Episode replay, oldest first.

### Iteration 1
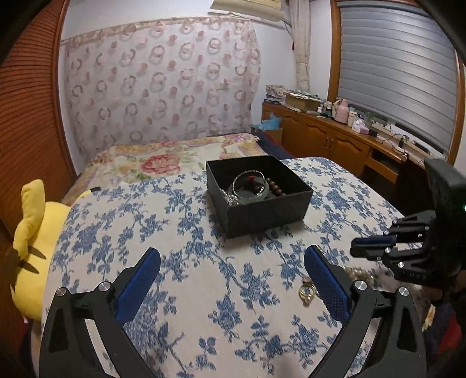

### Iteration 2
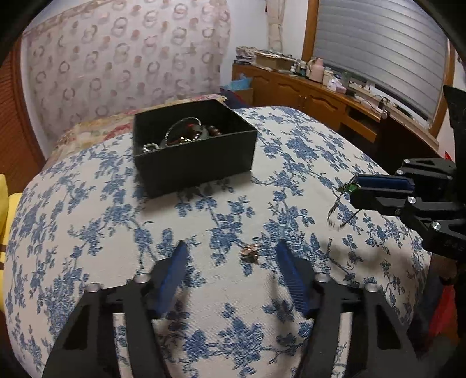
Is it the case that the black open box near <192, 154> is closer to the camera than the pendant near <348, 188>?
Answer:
no
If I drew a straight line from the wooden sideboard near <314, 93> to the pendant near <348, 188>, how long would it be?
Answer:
about 141.6 cm
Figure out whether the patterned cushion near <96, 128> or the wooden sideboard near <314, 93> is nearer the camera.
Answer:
the patterned cushion
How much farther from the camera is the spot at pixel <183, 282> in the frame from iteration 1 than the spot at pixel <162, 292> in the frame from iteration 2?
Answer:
11.3 cm
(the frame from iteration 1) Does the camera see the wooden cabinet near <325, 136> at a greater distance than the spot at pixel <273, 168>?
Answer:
yes
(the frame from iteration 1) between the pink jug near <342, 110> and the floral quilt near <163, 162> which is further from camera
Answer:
the pink jug
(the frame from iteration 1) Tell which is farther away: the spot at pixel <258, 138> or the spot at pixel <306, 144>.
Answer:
the spot at pixel <306, 144>
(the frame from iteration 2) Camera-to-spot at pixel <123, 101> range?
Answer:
about 146.0 cm
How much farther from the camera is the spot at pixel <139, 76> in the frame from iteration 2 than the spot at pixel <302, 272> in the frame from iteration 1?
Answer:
117.7 cm
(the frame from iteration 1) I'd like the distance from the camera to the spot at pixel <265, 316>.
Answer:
about 15.1 cm
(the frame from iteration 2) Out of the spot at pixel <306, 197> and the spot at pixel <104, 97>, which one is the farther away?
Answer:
the spot at pixel <104, 97>
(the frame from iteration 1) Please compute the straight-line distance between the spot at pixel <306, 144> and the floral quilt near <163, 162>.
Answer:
about 133.3 cm
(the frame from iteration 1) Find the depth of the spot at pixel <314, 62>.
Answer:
about 154.0 cm
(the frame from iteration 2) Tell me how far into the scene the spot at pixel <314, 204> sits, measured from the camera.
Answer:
about 19.0 cm
